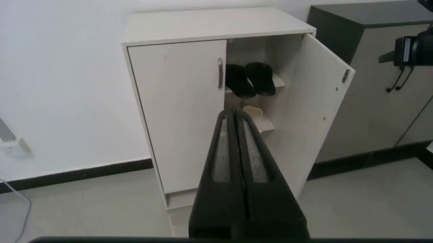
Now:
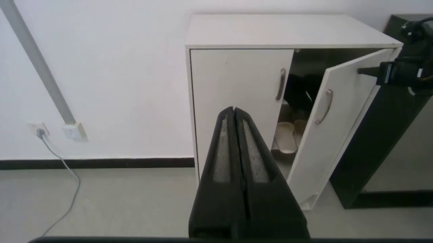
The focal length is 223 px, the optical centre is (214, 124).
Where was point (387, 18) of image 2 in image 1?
[308, 9]
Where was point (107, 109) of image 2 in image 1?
[51, 120]
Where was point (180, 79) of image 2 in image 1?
[128, 80]
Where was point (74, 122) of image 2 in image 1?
[13, 138]
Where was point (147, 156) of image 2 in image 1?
[105, 164]
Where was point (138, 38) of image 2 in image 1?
[75, 41]
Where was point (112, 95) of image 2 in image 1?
[55, 104]
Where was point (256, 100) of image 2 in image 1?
[200, 91]
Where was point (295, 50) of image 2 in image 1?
[227, 40]
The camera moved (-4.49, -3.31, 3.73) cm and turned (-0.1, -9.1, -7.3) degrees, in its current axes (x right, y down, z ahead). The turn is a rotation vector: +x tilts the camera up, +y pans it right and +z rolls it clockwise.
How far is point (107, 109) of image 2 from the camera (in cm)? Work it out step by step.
Same point in image 1: (51, 120)
Lens distortion: small
Without the rotation = (51, 120) rotated by (0.1, 9.1, 7.3) degrees = (102, 103)
Parallax in y = 103 - 109 = -6 px, too small to triangulate
Depth ≈ 107.1 cm
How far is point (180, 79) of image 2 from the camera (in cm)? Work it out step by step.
Same point in image 1: (128, 80)
Lens distortion: small
Without the rotation = (128, 80) rotated by (0.1, 9.1, 7.3) degrees = (172, 74)
Parallax in x = 172 - 180 = -8 px, too small to triangulate
Depth ≈ 97.4 cm
